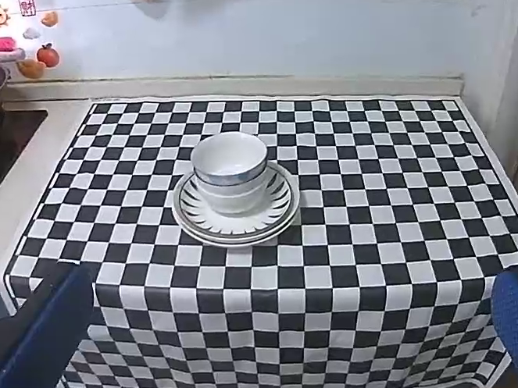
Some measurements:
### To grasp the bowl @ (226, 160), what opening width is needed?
Around 11.5 cm.

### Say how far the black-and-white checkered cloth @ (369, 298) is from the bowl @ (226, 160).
Around 29.3 cm.

